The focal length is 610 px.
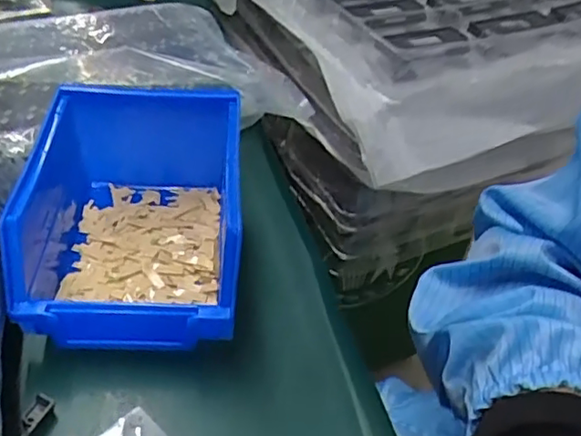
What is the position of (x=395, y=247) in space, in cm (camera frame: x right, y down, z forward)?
(10.2, 2.9, 60.0)

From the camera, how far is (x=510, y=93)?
1.615ft

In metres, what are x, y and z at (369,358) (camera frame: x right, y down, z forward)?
(0.154, 0.275, 1.199)

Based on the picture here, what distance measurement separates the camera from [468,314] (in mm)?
307

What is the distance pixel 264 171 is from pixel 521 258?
0.179 m

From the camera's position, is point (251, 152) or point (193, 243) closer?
point (193, 243)

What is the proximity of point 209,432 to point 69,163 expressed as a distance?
0.185 metres

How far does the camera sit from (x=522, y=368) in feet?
0.909

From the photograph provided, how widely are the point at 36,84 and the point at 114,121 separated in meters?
0.117

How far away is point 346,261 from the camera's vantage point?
0.588 meters

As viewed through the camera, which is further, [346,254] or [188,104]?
[346,254]

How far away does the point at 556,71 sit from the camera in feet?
1.709

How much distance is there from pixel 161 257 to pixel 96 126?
94 millimetres

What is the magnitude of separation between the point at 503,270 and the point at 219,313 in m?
0.150

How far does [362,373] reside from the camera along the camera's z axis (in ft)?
1.015

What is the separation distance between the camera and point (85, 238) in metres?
0.353

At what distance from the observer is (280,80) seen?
0.449 m

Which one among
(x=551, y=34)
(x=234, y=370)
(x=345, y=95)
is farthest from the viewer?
(x=551, y=34)

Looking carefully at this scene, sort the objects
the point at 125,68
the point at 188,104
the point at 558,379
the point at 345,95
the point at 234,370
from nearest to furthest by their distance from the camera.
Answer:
the point at 558,379, the point at 234,370, the point at 188,104, the point at 125,68, the point at 345,95

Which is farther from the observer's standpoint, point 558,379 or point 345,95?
point 345,95

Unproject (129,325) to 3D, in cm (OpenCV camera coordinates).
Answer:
(-7.7, 5.1, 28.6)

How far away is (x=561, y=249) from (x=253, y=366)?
0.165 m

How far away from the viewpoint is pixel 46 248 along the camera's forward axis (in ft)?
1.116
